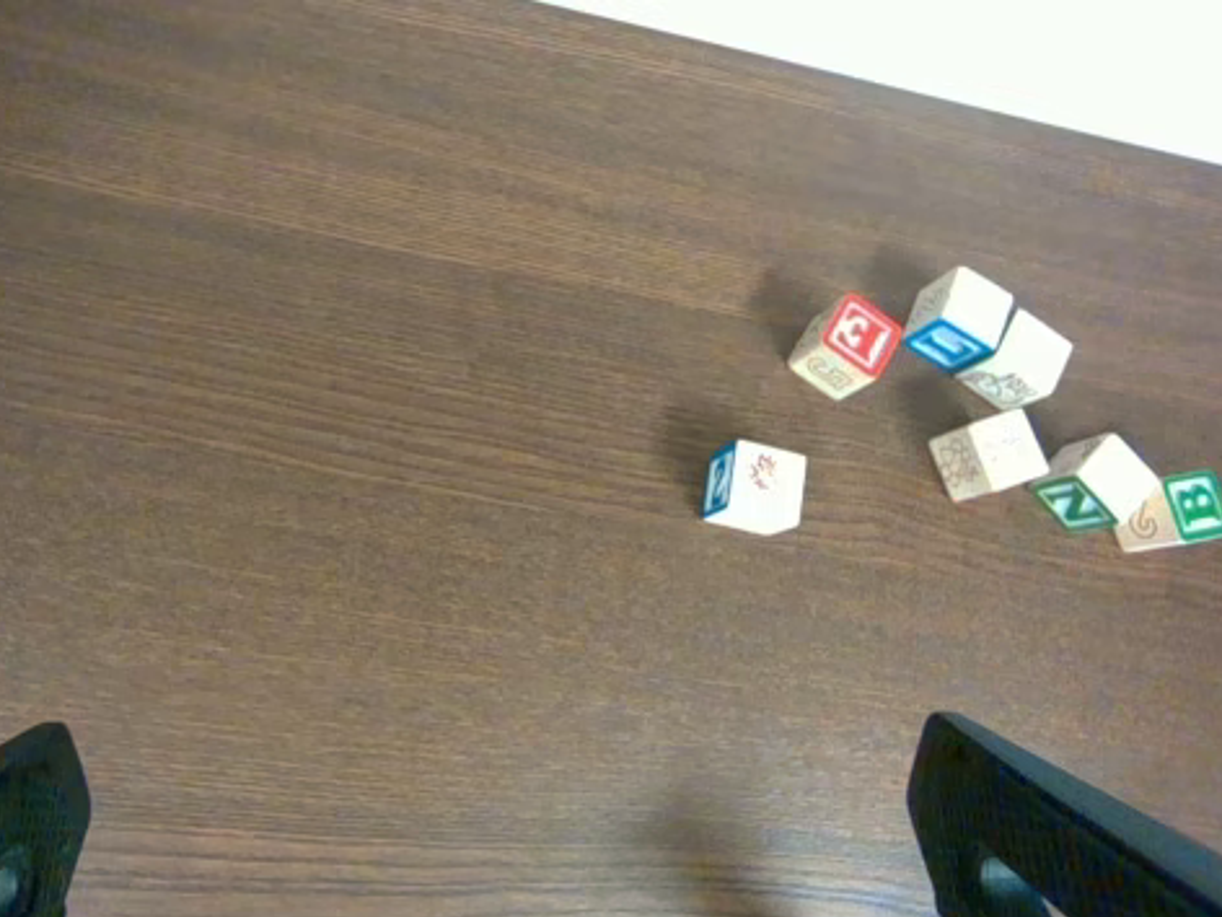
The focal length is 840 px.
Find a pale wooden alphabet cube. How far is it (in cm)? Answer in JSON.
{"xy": [987, 454], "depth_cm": 36.3}
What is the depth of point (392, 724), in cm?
32.7
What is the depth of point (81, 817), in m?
0.10
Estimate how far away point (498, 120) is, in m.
0.40
